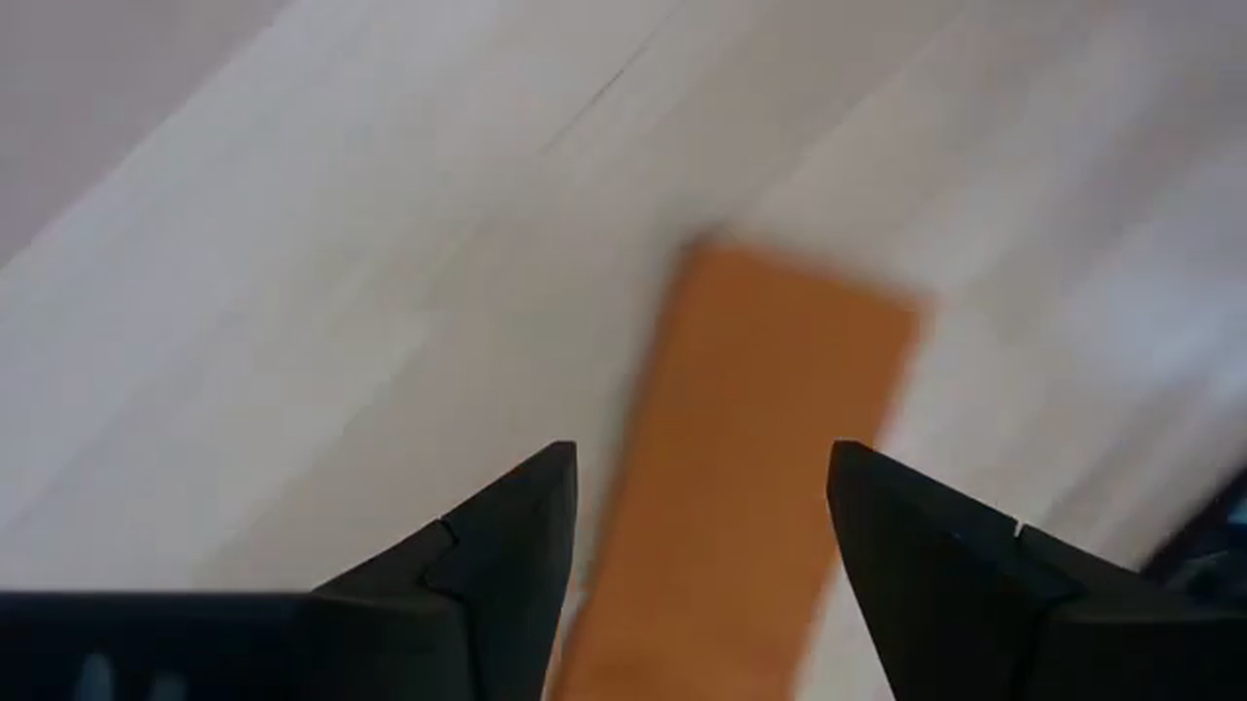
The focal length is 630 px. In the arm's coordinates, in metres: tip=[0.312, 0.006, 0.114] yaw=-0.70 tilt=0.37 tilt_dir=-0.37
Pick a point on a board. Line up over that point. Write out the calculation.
Board: at (760, 468)
Spot straight below the gripper: (538, 336)
Offset right in the image ≈ 0.089 m
Offset up in the image ≈ -0.061 m
Image right, in the arm's axes = (cos(yaw), sin(yaw)) = (cos(-0.70), sin(-0.70)) = (0.765, -0.644)
Image up, in the arm's axes = (-sin(yaw), cos(yaw)) = (0.644, 0.765)
Move = offset right × image right + offset up × image up = 0.089 × (0.765, -0.644) + (-0.061) × (0.644, 0.765) = (0.029, -0.104) m
Goal = tip + move = (0.312, 0.006) + (0.029, -0.104) = (0.341, -0.098) m
Length of the move = √(0.029² + (-0.104)²) = 0.108 m
Lined up already (within 0.02 m)? 0.108 ≥ 0.02, so no
